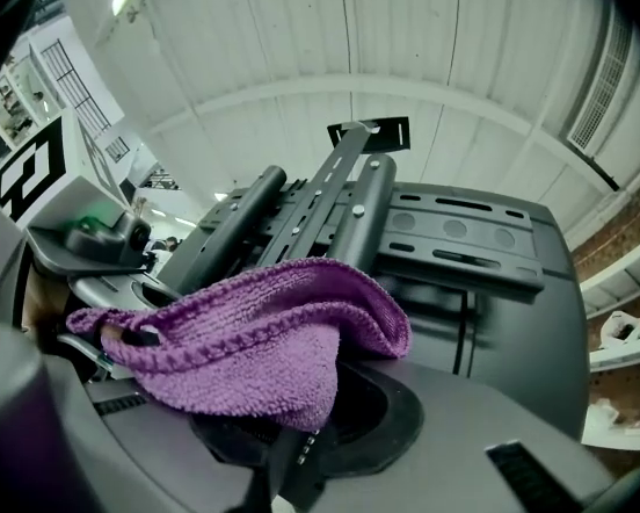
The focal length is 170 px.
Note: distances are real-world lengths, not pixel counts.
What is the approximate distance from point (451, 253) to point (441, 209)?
72 millimetres

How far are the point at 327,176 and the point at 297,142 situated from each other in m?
1.775

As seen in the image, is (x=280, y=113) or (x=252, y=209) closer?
(x=252, y=209)

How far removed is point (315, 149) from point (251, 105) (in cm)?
83.8

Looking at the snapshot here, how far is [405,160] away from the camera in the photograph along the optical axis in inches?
57.05

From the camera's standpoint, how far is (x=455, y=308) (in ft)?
0.676

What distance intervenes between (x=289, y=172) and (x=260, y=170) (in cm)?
46.7

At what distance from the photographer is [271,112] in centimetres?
145.1

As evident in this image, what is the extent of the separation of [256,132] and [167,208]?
5714 millimetres

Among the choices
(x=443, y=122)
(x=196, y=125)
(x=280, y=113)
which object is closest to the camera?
(x=443, y=122)

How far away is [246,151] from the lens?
201.7cm

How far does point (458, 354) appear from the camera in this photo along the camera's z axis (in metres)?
0.171

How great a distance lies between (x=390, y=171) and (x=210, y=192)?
399.9cm

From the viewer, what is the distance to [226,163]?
230.0 cm

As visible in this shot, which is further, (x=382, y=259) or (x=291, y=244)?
(x=291, y=244)

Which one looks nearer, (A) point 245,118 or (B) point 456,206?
(B) point 456,206

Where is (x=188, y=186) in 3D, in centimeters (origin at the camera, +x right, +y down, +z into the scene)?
(-298.3, -162.0, 327.3)

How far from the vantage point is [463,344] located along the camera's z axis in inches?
6.92

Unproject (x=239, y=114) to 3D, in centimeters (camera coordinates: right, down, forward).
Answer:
(-88.2, -159.1, 153.7)

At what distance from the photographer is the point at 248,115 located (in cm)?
153.4

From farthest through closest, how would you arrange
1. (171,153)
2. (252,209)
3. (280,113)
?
(171,153) > (280,113) > (252,209)

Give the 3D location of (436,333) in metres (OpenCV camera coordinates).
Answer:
(0.153, 0.100, 0.196)

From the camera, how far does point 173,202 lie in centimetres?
435.2
